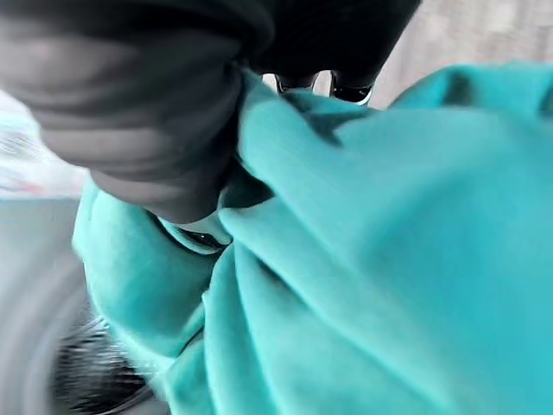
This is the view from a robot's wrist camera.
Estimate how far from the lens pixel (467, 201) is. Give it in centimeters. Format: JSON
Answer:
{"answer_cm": 6.3}
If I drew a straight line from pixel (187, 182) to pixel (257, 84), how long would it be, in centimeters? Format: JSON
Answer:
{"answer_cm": 3.2}
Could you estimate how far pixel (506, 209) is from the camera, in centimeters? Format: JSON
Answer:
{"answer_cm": 6.2}
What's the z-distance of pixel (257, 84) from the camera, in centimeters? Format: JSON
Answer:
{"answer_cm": 7.1}
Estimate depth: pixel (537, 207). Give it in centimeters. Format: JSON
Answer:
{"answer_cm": 6.2}
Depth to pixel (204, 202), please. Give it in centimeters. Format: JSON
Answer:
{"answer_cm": 7.6}
